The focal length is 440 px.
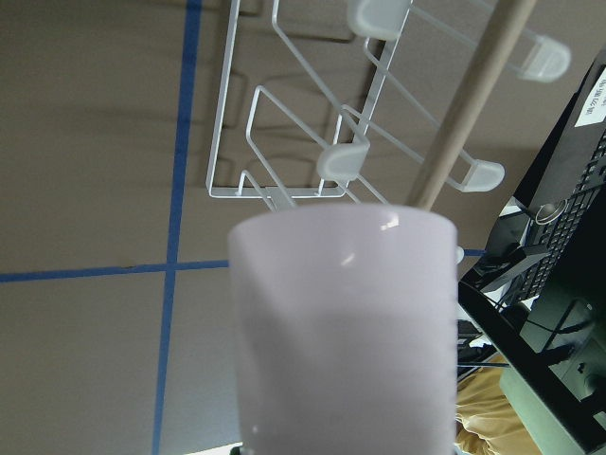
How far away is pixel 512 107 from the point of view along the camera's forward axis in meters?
0.446

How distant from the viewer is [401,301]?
103 mm

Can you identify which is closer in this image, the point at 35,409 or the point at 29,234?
the point at 29,234

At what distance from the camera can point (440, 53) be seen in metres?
0.375

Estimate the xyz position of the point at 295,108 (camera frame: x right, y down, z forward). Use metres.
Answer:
(-0.007, -0.096, 0.359)

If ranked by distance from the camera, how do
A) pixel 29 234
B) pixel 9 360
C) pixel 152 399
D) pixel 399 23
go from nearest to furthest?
pixel 399 23, pixel 29 234, pixel 9 360, pixel 152 399

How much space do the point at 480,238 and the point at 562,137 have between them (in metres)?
0.165

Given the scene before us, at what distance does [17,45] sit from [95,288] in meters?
0.219

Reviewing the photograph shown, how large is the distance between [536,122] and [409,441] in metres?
0.463

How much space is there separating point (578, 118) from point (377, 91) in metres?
0.337

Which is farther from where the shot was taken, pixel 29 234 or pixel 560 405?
pixel 560 405

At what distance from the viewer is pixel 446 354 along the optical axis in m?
0.113

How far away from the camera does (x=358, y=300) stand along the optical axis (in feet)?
0.329

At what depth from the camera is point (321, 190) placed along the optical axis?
1.353ft

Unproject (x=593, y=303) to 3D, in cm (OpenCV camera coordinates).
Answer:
(38.4, 10.3, 58.0)

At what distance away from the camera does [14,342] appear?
0.412 metres

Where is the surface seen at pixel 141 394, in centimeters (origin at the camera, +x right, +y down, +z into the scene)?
(-19.8, 20.6, 53.4)

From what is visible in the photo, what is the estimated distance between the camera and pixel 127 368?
49.2 cm

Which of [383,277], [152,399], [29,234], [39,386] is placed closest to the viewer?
[383,277]

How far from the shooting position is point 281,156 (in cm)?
38.4

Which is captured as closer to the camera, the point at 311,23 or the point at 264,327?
the point at 264,327

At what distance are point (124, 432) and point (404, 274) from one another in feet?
1.952

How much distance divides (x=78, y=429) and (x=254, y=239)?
1.819ft
